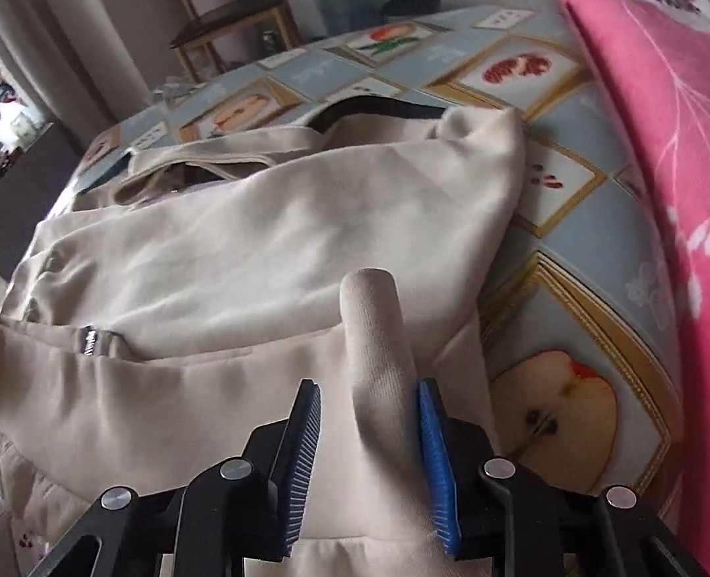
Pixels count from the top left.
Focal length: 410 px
Which one is more distant from the lens: point x=535, y=351 or point x=534, y=83? Point x=534, y=83.
Depth check: which is nearer the camera, point x=569, y=233 or point x=384, y=194? Point x=569, y=233.
Find the distance between point x=134, y=464 and the camera. Report lengths in centimetres. 17 centimeters.
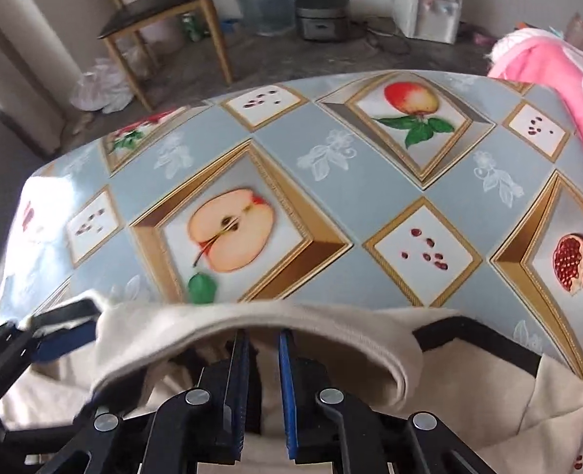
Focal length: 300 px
Which one is more distant from the lens: point x=232, y=23 or point x=503, y=357? Point x=232, y=23.
Depth check: which is nearer the camera, point x=393, y=273 or point x=385, y=117? Point x=393, y=273.
Find the distance between point x=184, y=334 and the camera. Report lengths in centimetres. 12 centimeters.
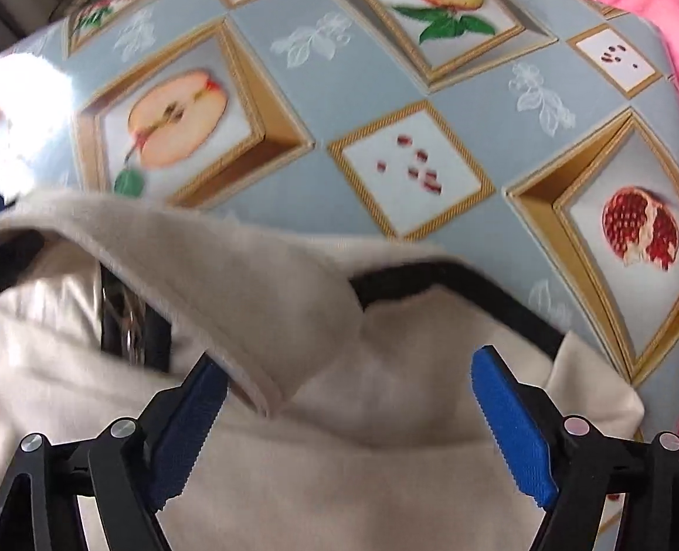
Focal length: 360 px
Which one is more distant from the lens: point x=102, y=91 or point x=305, y=372? Point x=102, y=91.
Depth check: which is nearer the camera, point x=480, y=91 or point x=63, y=262? Point x=63, y=262.
Find the distance between point x=90, y=418 and the camera. Report lengths in centimetres. 13 centimeters.
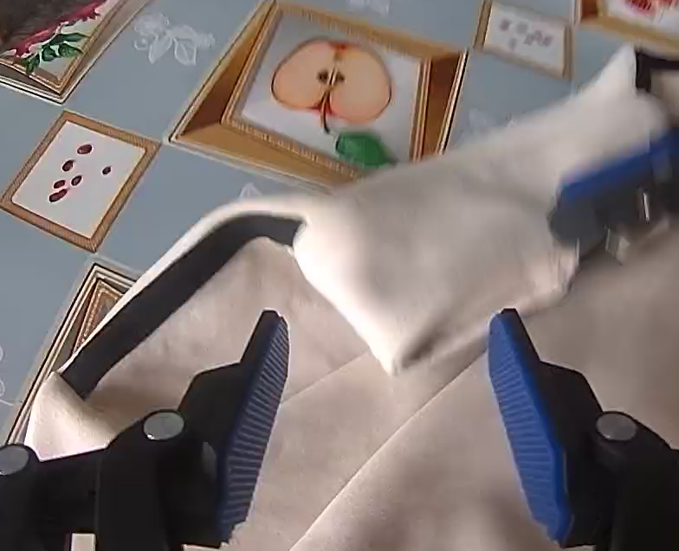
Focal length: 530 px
Which one is more distant from the lens: point x=604, y=511 or point x=357, y=324? Point x=357, y=324.
Depth check: which is nearer the camera, point x=471, y=479 or point x=384, y=107? Point x=471, y=479.
Find the distance between point x=294, y=438 and the camera. Report lengths in centimetres. 18 centimeters.
